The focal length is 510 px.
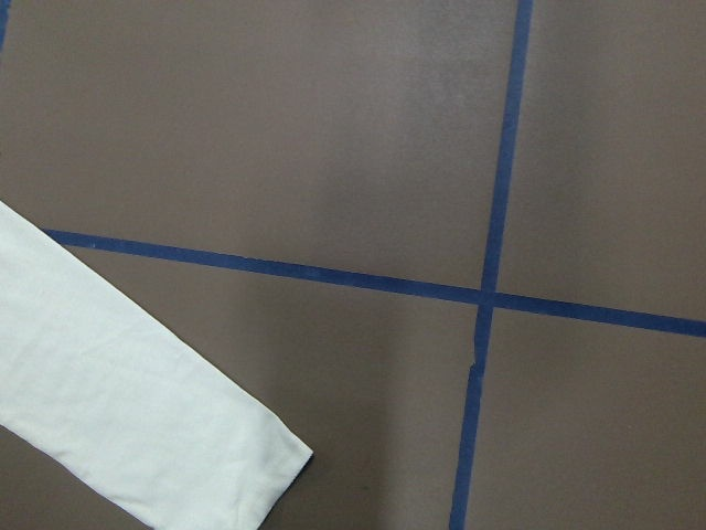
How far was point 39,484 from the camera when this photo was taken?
377 mm

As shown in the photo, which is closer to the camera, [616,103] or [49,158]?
[616,103]

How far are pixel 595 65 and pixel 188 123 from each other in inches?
11.35

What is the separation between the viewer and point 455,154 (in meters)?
0.350

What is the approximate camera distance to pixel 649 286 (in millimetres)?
329

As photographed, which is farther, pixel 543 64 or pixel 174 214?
pixel 174 214

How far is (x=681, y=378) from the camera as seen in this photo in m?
0.323

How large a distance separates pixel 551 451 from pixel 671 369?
0.092 meters

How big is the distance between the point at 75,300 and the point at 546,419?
0.344 metres

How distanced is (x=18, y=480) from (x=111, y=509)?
0.078m

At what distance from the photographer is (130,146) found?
15.05 inches

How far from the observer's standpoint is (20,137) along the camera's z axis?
0.395 m

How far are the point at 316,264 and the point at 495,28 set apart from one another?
20.5cm

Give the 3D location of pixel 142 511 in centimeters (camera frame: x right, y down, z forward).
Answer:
(-15.1, 17.7, 36.2)

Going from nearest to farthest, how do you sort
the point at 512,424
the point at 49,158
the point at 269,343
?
the point at 512,424 < the point at 269,343 < the point at 49,158

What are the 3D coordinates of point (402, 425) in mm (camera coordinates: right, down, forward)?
(32, 109, 344)

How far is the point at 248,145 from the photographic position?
370mm

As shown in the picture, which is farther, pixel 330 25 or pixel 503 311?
pixel 330 25

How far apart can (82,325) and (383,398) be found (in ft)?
0.749

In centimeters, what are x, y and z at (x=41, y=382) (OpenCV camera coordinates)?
(-23.3, 8.9, 37.9)

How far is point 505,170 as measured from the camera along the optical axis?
345 mm

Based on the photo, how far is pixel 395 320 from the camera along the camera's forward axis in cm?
34.9

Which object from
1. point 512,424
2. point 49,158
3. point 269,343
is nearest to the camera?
point 512,424
